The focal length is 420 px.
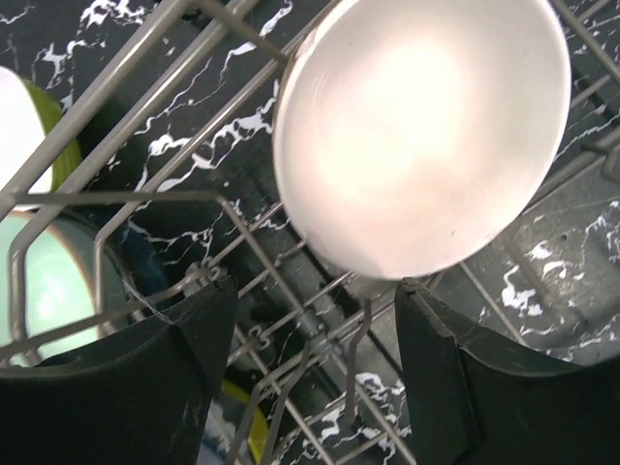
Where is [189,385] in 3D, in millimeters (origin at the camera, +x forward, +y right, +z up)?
(100, -28, -36)

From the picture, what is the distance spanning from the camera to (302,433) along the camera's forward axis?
0.29m

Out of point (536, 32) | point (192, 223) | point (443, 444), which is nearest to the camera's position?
point (443, 444)

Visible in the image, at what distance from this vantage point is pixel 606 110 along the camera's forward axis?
213 mm

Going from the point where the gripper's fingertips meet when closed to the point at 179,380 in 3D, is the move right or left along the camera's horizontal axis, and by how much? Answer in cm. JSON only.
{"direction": "left", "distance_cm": 3.0}

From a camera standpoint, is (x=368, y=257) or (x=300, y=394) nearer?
(x=368, y=257)

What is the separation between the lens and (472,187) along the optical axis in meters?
0.17

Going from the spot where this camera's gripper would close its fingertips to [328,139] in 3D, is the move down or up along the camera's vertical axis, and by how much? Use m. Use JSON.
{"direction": "up", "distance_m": 0.053}

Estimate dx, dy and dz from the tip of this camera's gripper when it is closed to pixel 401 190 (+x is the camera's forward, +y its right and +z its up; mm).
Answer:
(24, 37, 37)

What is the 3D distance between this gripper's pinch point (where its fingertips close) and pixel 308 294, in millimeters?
132

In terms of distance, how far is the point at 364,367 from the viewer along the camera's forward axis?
0.894 ft

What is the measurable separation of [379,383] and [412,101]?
0.19m

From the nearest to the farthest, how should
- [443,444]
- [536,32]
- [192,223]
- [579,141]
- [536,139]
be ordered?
[443,444] < [536,32] < [536,139] < [579,141] < [192,223]

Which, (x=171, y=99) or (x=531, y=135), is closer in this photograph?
(x=531, y=135)

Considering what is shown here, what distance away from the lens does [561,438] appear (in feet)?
0.15

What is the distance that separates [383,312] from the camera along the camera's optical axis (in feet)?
0.87

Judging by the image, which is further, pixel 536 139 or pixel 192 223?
pixel 192 223

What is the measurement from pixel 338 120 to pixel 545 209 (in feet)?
0.48

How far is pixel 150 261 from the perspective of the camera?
26.8 centimetres

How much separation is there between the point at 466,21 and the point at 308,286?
0.606ft

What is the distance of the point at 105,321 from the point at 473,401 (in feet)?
0.65

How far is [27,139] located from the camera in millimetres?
286

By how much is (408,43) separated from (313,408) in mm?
239

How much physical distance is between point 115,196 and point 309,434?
206mm

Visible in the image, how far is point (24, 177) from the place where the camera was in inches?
5.29

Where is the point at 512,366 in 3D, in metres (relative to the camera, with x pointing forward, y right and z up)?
(0.067, 0.034, -0.022)

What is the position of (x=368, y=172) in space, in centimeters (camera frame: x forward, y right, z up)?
(16.8, 2.4, 2.4)
